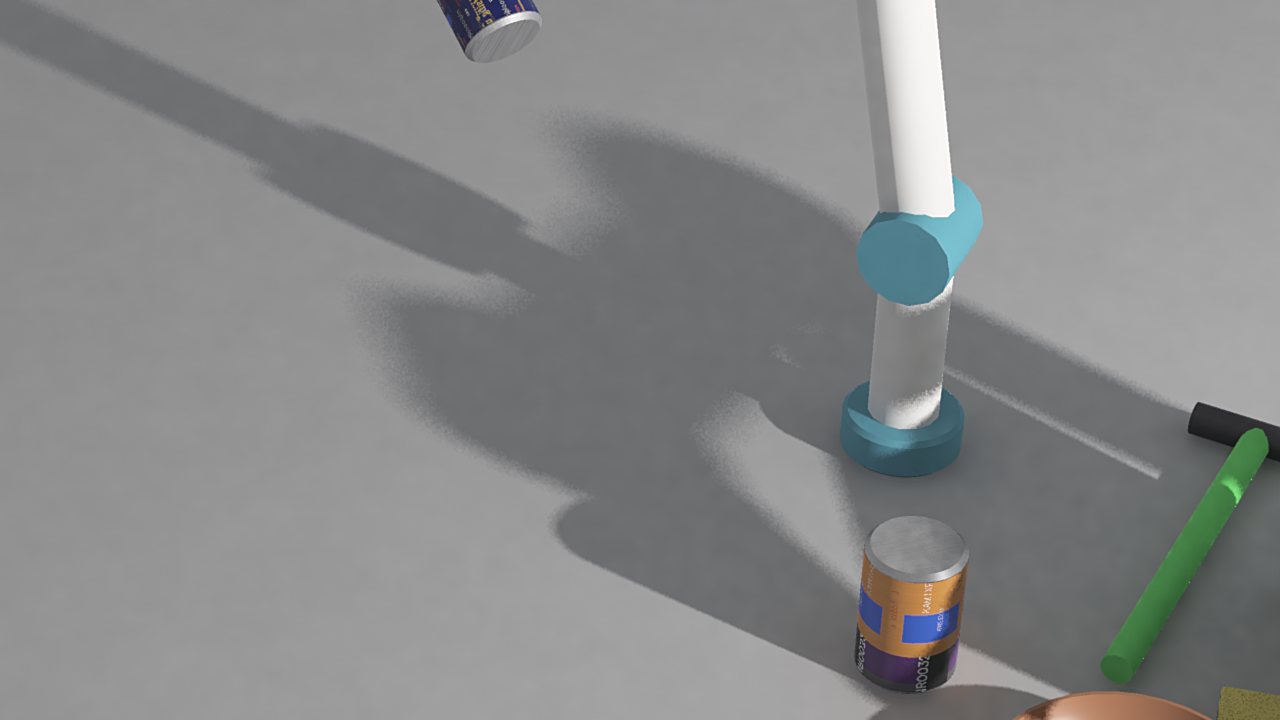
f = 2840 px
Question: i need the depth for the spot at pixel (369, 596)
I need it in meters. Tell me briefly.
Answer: Somewhere near 2.1 m.

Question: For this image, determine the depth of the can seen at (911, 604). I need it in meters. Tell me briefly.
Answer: Approximately 2.0 m.

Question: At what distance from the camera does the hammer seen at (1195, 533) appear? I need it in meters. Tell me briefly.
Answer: Around 2.2 m.

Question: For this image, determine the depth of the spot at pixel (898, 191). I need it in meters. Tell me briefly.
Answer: Depth: 2.1 m.

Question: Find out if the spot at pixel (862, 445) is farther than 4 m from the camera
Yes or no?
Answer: No

